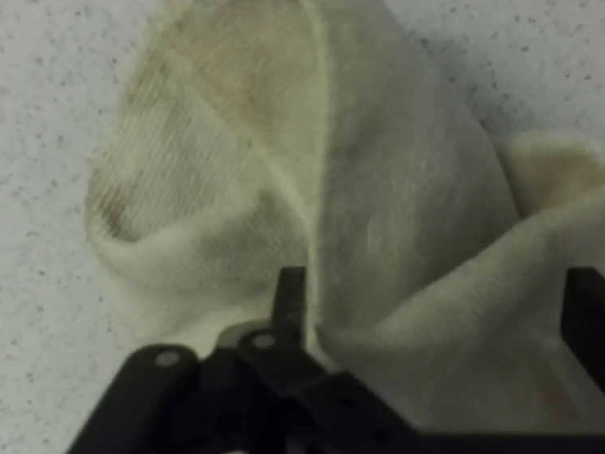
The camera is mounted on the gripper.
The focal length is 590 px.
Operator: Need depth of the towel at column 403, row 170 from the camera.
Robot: roughly 14.9 cm
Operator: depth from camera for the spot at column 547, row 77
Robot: roughly 18.4 cm
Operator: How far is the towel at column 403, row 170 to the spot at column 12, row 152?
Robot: roughly 12.3 cm
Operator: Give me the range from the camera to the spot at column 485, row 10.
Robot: roughly 17.8 cm
